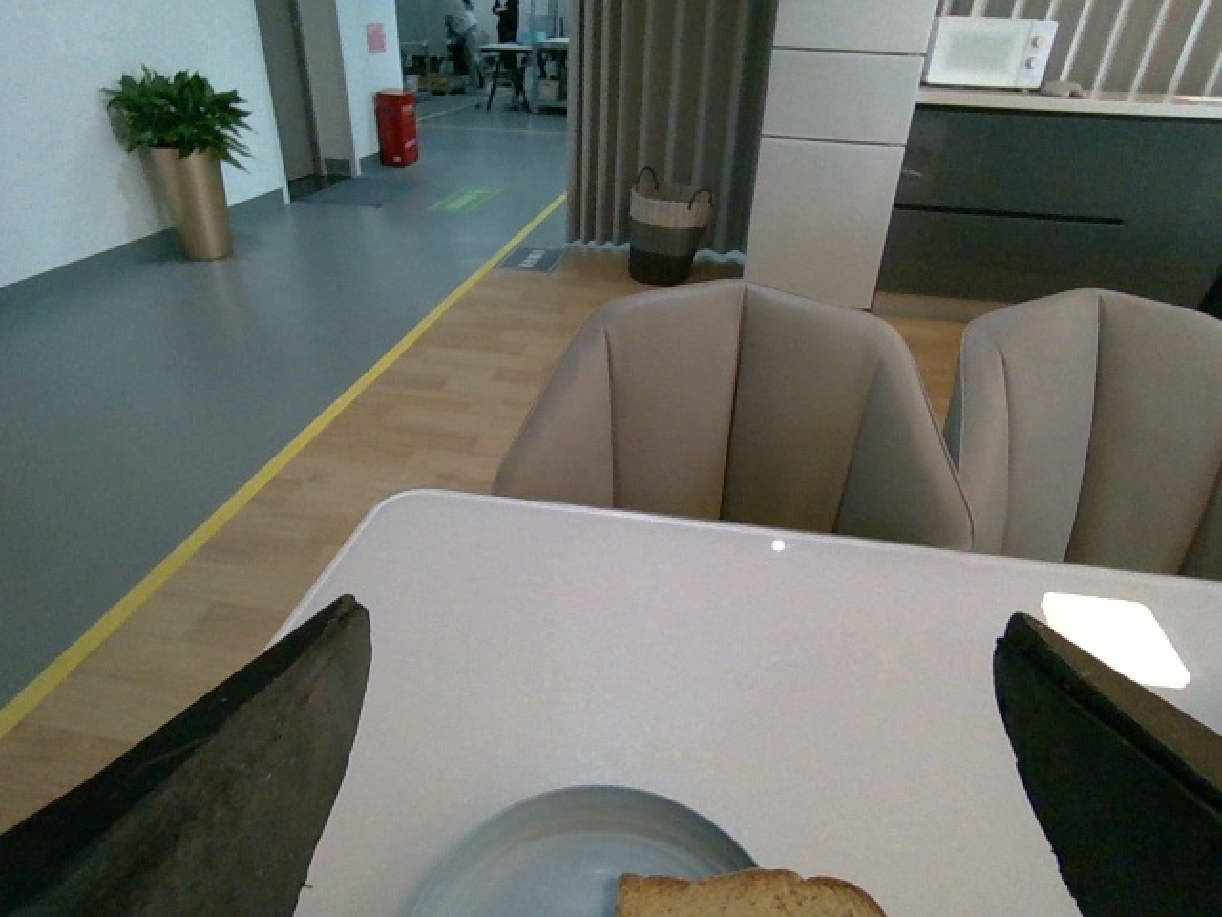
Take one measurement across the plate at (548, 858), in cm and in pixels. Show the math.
Actual size ≈ 16.5 cm
Edge pixels: (451, 852), (745, 852)
Apparent size = 745 - 451 = 294 px
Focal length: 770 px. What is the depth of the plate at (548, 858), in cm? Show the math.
Depth = focal length * actual size / apparent size = 770 * 16.5 / 294 = 43.2 cm
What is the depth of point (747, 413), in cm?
83.8
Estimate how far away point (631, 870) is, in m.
0.430
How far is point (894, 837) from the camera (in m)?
0.458
